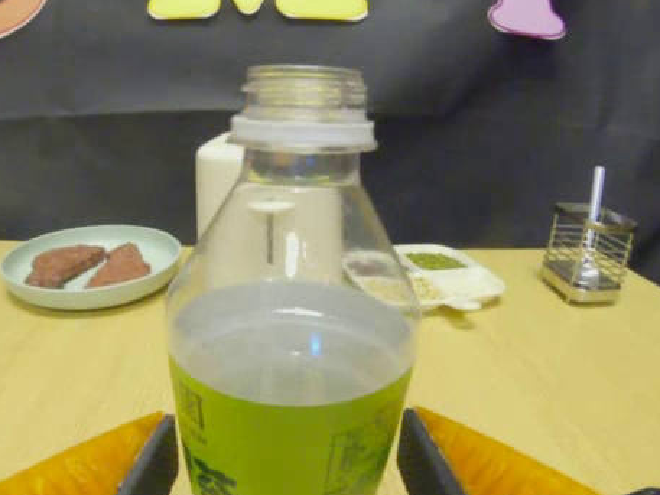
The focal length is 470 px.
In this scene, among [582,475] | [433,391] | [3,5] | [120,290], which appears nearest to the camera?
[582,475]

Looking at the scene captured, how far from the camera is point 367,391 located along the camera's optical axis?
10.4cm

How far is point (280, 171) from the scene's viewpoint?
0.109m

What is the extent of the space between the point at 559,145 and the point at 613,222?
34.8 cm

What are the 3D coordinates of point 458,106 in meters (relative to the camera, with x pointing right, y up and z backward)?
(0.204, 0.252, -0.679)

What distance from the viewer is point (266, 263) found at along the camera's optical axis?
10.6 cm

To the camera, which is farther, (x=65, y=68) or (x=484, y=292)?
(x=65, y=68)

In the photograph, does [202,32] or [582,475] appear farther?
[202,32]

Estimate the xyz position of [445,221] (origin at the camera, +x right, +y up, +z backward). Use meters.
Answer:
(0.187, 0.047, -0.735)

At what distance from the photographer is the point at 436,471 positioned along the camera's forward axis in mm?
110

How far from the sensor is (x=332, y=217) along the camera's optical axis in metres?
0.110

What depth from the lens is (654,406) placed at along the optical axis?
260 mm

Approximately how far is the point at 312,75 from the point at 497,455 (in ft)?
0.419

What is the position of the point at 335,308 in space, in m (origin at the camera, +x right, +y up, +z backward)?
(0.001, -0.016, -0.105)

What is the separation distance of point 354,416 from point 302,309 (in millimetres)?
32

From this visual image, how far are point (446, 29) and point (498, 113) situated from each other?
17.6 centimetres

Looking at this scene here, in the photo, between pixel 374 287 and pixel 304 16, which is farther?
pixel 304 16

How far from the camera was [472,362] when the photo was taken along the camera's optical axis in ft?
1.130

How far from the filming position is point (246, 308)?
0.338ft

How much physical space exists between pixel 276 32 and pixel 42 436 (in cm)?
62.6

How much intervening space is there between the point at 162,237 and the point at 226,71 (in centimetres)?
28.5

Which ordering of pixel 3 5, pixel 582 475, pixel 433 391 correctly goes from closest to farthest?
pixel 582 475, pixel 433 391, pixel 3 5

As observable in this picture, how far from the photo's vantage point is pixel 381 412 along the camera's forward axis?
0.110 metres
